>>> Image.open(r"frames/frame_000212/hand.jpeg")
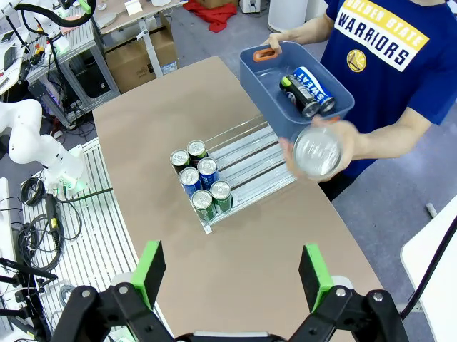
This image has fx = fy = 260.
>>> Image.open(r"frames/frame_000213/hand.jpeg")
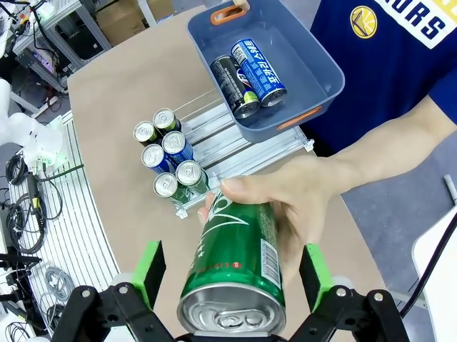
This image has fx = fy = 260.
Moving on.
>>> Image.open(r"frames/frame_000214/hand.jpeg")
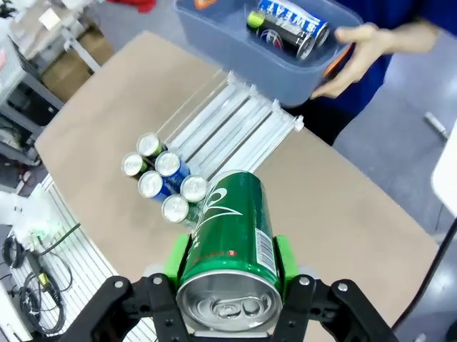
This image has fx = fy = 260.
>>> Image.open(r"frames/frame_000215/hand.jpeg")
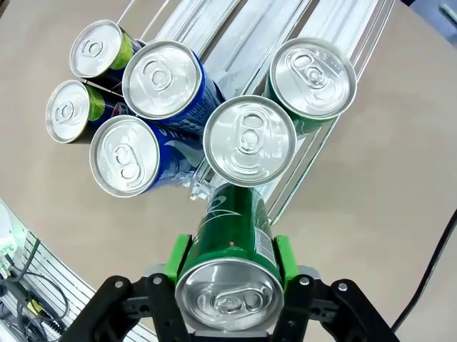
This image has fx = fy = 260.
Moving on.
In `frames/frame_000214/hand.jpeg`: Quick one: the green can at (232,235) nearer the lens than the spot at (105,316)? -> no
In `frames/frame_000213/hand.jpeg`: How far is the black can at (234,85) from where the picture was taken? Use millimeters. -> 419
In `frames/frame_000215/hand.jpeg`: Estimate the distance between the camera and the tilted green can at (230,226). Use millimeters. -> 128
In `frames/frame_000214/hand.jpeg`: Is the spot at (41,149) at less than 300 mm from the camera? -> no
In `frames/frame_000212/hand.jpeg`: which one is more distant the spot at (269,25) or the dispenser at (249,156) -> spot at (269,25)
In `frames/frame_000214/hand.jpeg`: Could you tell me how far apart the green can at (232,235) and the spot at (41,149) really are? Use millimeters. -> 907
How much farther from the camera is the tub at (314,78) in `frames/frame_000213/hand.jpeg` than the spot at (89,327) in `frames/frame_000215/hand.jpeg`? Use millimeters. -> 369
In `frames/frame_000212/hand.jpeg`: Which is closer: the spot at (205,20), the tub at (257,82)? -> tub at (257,82)
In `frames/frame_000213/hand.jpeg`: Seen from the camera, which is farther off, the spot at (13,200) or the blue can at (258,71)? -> spot at (13,200)
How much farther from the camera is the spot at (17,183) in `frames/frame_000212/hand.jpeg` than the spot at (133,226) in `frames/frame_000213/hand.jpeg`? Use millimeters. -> 1195
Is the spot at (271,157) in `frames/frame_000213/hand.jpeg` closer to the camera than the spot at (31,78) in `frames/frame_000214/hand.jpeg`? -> yes
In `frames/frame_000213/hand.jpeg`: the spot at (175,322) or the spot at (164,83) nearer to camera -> spot at (175,322)
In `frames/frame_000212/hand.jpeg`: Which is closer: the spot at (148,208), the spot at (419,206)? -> spot at (148,208)
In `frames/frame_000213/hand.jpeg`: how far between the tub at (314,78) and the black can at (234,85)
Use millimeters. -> 156
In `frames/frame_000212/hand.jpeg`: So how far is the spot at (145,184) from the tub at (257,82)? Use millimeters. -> 479
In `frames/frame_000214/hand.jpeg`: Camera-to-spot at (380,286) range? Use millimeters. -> 493
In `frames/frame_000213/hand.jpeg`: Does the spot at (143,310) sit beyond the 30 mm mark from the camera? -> yes
